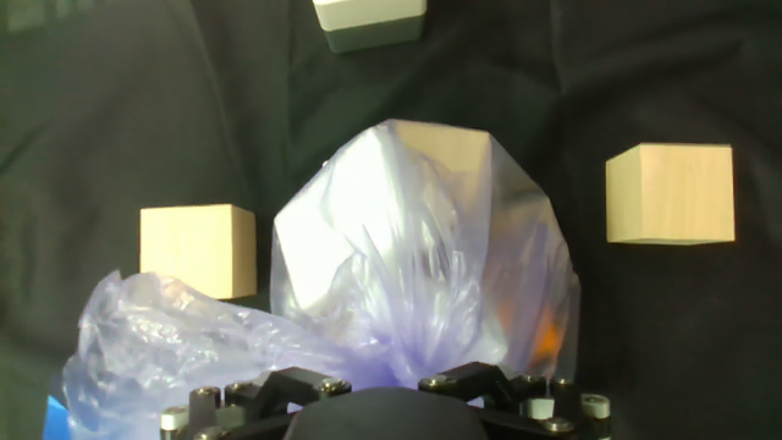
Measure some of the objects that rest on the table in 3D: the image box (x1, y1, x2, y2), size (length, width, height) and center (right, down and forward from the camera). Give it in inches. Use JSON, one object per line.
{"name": "wooden cube", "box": [274, 121, 492, 310], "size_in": [5.7, 2.7, 5.3], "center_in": [-0.1, -0.4, 13.4]}
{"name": "wooden cube", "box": [606, 144, 734, 244], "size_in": [2.5, 2.5, 2.1], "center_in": [7.3, -0.5, 14.9]}
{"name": "wooden cube", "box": [139, 204, 257, 299], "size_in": [2.5, 2.3, 2.1], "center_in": [-5.0, 0.9, 15.0]}

